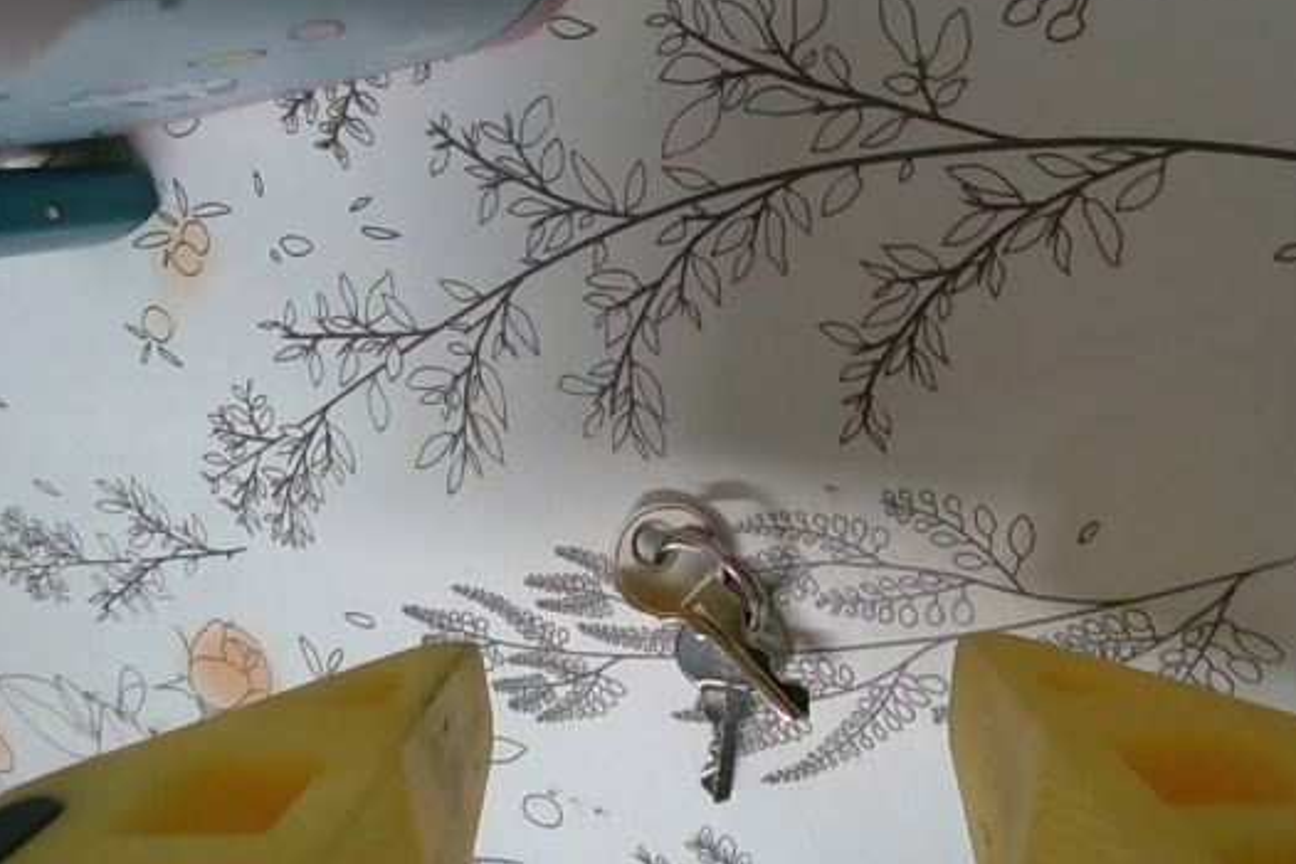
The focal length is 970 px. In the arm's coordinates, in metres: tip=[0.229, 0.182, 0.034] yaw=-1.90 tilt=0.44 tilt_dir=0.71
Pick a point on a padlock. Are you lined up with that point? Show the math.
Padlock: pixel (655, 578)
Spot straight below the gripper: (790, 576)
Error right in the image ≈ -0.017 m
Error up in the image ≈ -0.003 m
Image right, in the arm's axes = (cos(yaw), sin(yaw)) = (cos(-1.90), sin(-1.90)) = (-0.323, -0.946)
Image up, in the arm's axes = (-sin(yaw), cos(yaw)) = (0.946, -0.323)
Move = error right × image right + error up × image up = -0.017 × (-0.323, -0.946) + (-0.003) × (0.946, -0.323) = (0.003, 0.017) m
New position = tip + move = (0.229, 0.182) + (0.003, 0.017) = (0.232, 0.199) m
Length of the move = √(0.003² + 0.017²) = 0.017 m
Lined up (within 0.02 m)? 0.017 < 0.02, so yes
